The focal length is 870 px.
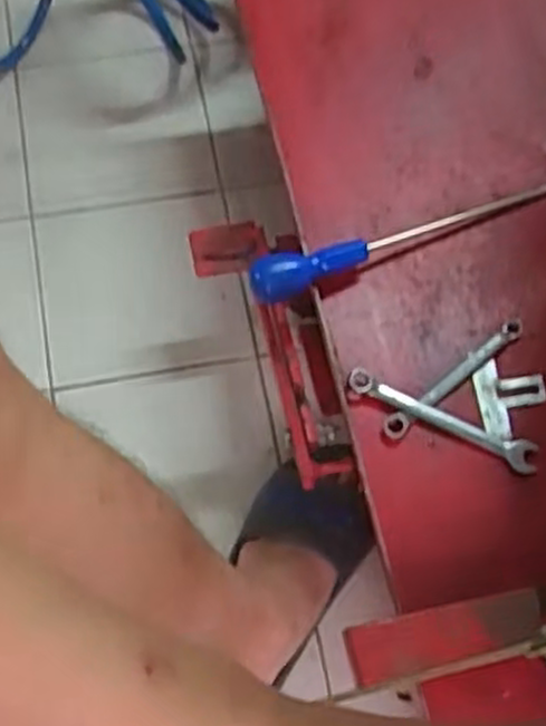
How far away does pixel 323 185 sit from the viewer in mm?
710

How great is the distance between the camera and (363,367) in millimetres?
634

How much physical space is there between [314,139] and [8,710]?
0.594 meters

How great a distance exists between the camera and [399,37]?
754 millimetres

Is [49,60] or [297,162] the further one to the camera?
[49,60]

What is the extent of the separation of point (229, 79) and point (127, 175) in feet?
0.519

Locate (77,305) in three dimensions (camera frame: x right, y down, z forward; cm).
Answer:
(-19.0, -5.6, 84.6)

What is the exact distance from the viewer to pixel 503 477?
1.994ft

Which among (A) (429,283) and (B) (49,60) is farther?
(B) (49,60)

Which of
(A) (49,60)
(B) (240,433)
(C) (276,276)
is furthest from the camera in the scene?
(A) (49,60)

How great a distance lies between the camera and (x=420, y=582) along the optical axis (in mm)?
605

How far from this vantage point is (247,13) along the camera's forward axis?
2.492ft

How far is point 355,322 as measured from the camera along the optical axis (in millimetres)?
657

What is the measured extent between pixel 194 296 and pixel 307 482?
0.278 m

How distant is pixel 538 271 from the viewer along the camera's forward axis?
2.222 feet

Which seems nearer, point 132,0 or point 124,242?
point 124,242

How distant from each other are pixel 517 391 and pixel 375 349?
108 mm

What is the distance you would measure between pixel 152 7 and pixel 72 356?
387 millimetres

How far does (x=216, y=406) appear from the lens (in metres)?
0.826

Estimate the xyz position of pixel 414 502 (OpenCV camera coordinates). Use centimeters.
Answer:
(10.1, 9.9, 61.1)

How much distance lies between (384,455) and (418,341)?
9.4cm

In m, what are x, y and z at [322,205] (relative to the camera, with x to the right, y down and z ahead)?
(0.039, -0.126, 0.703)

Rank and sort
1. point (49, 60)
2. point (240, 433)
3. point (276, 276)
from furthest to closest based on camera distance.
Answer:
point (49, 60) > point (240, 433) > point (276, 276)
